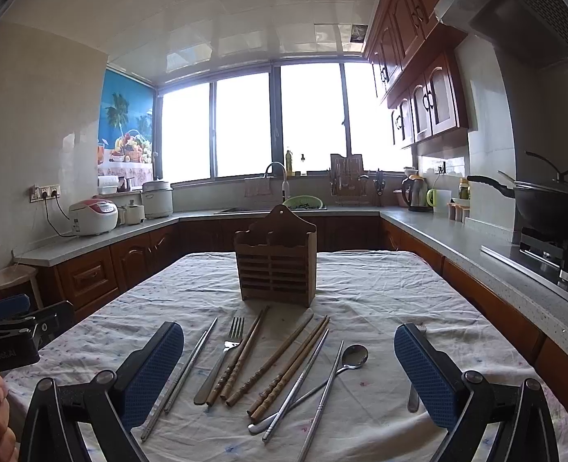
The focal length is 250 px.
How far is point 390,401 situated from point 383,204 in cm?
185.9

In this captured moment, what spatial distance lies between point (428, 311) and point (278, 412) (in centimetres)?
31.8

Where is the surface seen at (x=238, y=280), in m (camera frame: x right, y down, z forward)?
(-0.110, 0.119, 0.594)

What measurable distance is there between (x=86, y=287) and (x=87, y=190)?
90.6 centimetres

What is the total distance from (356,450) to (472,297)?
47.1 centimetres

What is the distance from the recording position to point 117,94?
1.683m

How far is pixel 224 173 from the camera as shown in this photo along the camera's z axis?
7.983 feet

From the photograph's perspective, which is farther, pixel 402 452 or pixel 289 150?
pixel 289 150

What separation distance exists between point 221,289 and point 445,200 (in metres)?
1.343

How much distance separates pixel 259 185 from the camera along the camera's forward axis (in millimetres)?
2172

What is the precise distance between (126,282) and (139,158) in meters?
1.529

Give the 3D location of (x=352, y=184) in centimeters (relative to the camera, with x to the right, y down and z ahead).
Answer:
(52.5, -36.5, 189.0)

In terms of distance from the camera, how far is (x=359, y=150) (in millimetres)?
2183

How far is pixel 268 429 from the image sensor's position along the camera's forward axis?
18.5cm

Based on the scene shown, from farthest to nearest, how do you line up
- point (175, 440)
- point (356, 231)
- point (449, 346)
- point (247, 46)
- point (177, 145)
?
point (177, 145) > point (247, 46) > point (356, 231) > point (449, 346) > point (175, 440)

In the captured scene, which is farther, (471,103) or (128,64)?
(128,64)

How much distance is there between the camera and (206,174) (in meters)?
2.446

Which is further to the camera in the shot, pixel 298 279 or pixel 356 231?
pixel 356 231

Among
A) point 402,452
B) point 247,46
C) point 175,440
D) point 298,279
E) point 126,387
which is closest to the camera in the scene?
point 126,387

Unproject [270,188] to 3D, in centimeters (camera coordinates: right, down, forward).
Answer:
(-11.4, -36.8, 215.2)

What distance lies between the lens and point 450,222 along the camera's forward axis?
1.023m

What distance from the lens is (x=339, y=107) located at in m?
2.155

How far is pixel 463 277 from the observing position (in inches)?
19.91
